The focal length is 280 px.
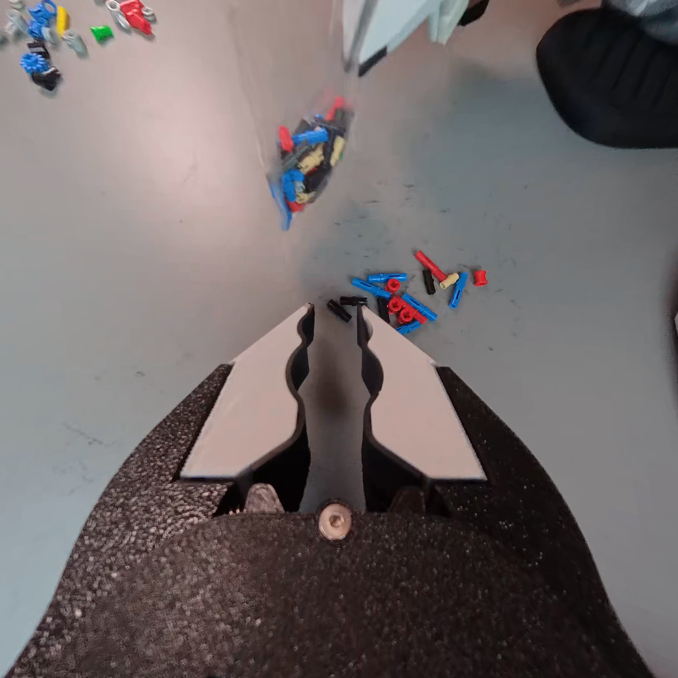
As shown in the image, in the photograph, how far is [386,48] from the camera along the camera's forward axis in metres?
0.123

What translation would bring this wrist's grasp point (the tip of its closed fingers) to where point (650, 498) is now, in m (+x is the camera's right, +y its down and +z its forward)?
(0.175, 0.104, 0.007)

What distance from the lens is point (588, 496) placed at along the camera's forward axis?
0.514ft

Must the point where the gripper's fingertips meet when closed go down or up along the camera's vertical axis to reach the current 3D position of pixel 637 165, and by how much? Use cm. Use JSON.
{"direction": "up", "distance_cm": 12.1}

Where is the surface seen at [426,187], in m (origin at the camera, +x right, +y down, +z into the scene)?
(0.061, -0.105, 0.197)

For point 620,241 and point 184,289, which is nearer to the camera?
point 184,289

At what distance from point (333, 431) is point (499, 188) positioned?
0.203m

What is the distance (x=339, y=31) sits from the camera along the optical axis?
0.125m

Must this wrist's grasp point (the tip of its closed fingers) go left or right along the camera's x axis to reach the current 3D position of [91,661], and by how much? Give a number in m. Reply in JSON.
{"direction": "left", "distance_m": 0.033}

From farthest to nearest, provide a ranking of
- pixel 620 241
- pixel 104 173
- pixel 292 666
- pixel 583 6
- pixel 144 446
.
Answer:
pixel 583 6 → pixel 620 241 → pixel 104 173 → pixel 144 446 → pixel 292 666

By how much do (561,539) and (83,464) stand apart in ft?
0.605

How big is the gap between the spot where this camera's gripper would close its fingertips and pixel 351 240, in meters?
0.056

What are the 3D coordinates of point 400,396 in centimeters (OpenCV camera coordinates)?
(1.8, 1.7, 8.4)

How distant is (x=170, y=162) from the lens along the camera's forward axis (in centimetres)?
18.0

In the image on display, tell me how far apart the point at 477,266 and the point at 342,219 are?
9.3 centimetres

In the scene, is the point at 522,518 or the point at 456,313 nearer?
the point at 522,518

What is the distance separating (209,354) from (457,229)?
17.4 cm

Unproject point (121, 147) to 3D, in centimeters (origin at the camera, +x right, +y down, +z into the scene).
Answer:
(-13.7, -12.0, 17.9)

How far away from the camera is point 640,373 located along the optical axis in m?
0.178

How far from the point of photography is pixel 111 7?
19.6 cm

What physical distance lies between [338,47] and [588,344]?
213 millimetres

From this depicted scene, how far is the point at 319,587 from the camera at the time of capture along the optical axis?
0.044 m

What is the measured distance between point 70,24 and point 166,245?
0.611 ft

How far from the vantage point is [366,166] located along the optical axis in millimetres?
196

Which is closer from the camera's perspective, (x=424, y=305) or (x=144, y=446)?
(x=144, y=446)

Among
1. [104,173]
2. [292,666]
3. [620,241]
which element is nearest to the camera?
[292,666]

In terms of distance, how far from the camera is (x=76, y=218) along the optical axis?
0.540ft
